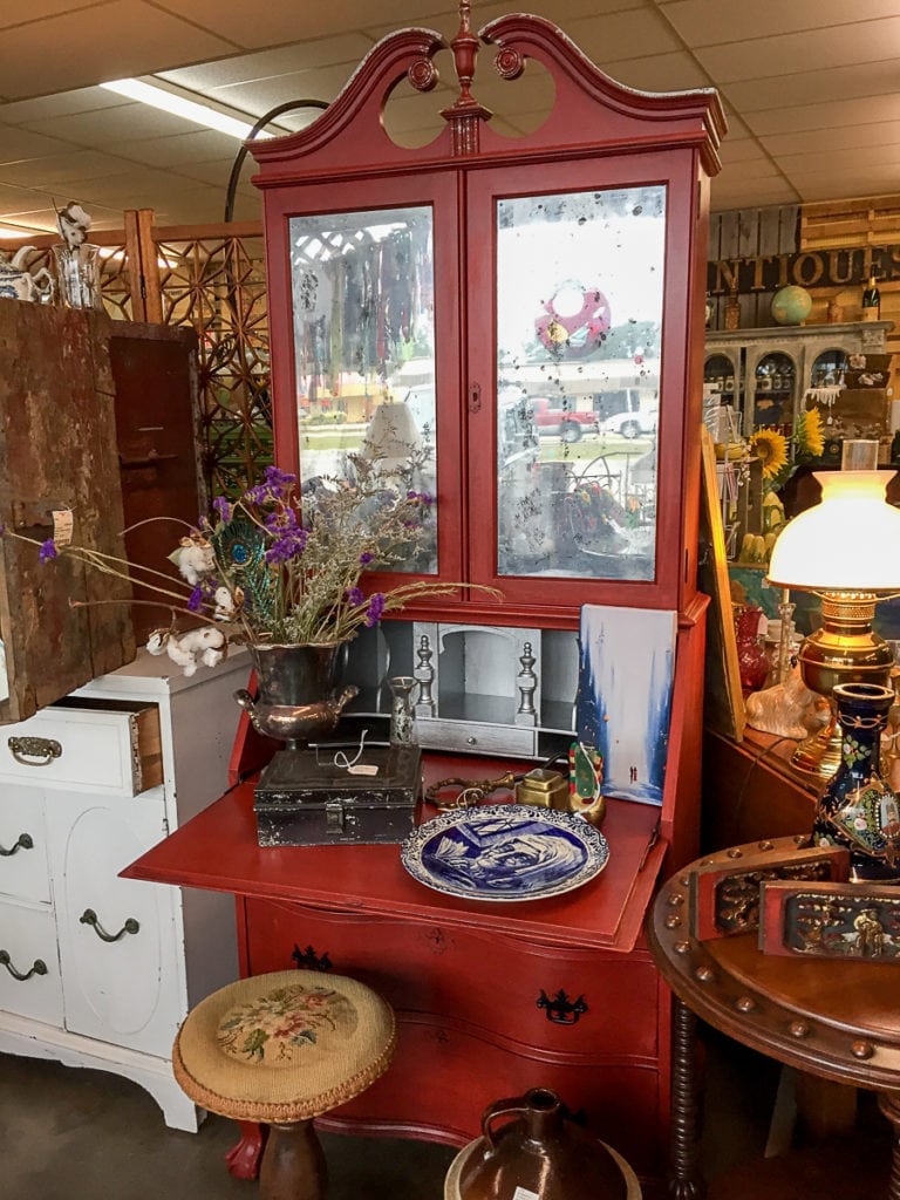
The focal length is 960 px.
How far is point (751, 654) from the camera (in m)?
2.29
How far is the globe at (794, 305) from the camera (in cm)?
554.3
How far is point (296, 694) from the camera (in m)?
1.74
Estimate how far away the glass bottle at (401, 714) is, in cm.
186.7
